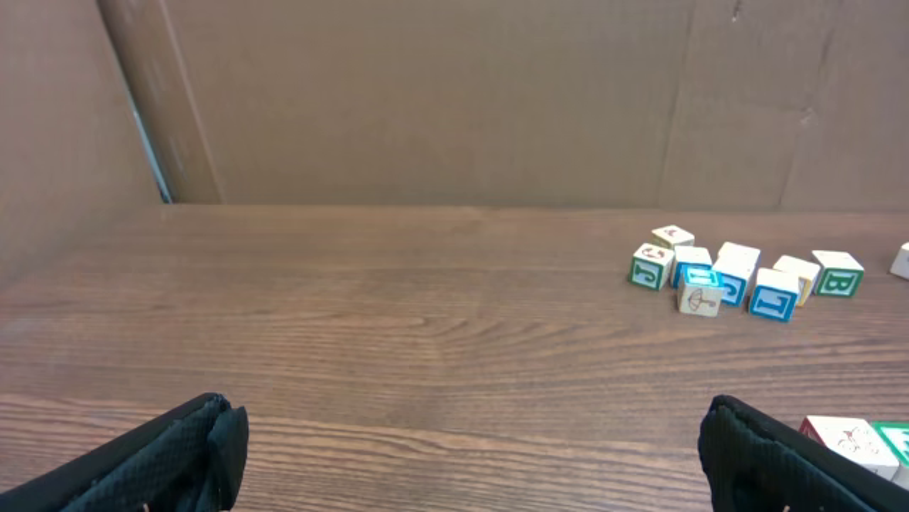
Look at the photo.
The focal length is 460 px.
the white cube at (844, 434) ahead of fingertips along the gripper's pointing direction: 0.11 meters
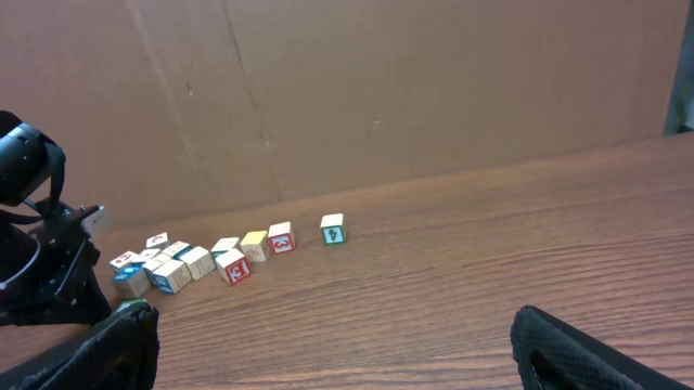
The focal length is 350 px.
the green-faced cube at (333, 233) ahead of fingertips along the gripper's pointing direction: 0.34 meters
